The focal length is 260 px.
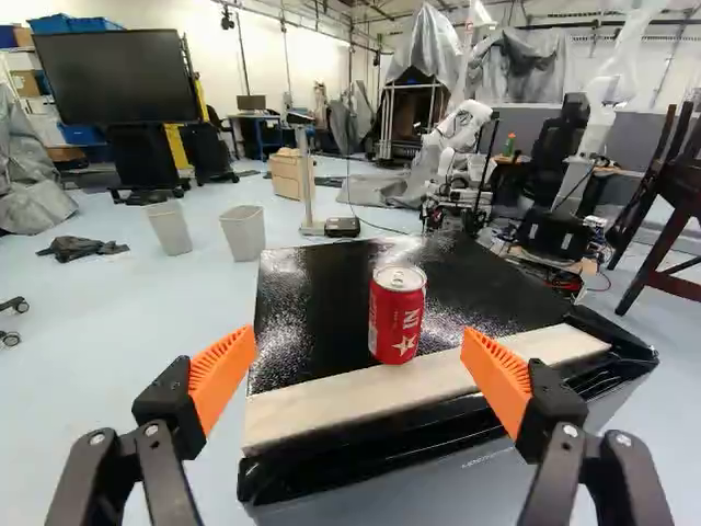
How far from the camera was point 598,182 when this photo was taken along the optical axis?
7.430ft

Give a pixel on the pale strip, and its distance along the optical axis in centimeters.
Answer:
(417,385), 27.5 centimeters

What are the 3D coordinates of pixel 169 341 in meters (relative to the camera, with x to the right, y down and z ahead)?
(-1.019, 0.361, 1.388)

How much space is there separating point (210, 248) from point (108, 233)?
1.23 meters

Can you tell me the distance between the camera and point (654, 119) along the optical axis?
2194 millimetres

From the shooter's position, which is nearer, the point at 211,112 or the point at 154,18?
the point at 154,18

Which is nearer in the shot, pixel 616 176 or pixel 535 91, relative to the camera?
pixel 616 176

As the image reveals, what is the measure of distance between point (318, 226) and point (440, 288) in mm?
2360

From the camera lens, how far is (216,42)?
17.386 feet

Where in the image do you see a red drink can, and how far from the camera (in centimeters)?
(399, 315), 25.9 centimeters

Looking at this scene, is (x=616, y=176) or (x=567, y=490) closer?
(x=567, y=490)

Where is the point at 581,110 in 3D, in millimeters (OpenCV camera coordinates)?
(1571, -1165, 1821)

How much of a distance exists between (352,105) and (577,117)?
6.85 meters

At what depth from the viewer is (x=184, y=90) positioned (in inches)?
114.43

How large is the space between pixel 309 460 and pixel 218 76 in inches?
301.72

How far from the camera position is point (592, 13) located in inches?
207.00

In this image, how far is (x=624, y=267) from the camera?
7.064 feet

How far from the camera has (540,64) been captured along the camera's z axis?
327.3 cm

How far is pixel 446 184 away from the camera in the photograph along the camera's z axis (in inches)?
93.95
